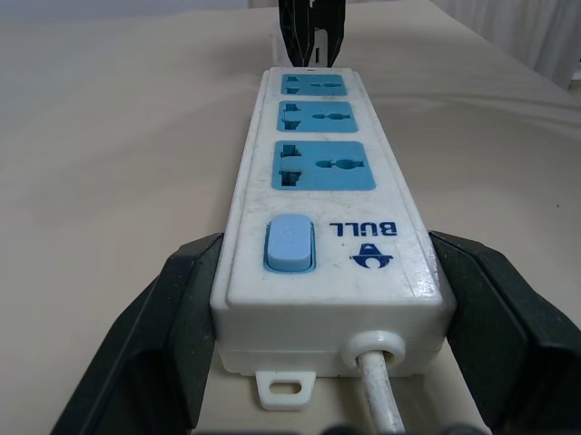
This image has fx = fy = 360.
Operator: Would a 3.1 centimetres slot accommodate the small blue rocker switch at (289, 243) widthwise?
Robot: yep
